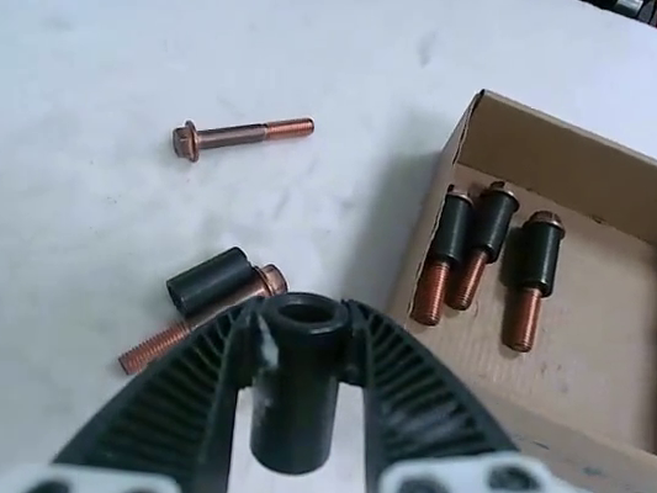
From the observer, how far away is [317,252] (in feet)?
0.873

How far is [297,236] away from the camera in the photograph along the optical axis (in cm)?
26.9

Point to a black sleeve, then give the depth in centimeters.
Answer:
[293,406], 12.2 centimeters

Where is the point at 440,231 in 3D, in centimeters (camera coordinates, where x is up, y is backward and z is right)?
(0.7, -26.5, 5.4)

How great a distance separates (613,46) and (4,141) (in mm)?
386

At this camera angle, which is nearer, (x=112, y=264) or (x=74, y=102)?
(x=112, y=264)

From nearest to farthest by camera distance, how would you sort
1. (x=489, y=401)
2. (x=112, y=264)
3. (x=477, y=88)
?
(x=489, y=401) → (x=112, y=264) → (x=477, y=88)

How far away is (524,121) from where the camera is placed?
0.890 feet

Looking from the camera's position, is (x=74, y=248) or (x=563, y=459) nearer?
(x=563, y=459)

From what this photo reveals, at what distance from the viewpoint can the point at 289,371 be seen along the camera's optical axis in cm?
11.8

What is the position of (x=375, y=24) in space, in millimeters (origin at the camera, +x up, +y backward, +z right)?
(143, -353, 30)

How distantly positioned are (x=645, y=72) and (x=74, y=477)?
42.4 centimetres

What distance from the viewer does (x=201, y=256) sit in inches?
10.01

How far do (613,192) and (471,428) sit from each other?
239mm

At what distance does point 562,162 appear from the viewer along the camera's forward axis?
28.3 centimetres

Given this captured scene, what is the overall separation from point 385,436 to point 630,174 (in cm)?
24.3

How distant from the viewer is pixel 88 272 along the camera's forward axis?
0.791 feet

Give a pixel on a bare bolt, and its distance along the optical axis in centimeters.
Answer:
[244,134], 28.1 centimeters

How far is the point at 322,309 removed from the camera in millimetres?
126

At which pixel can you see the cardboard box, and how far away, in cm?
(587,165), 27.9 cm
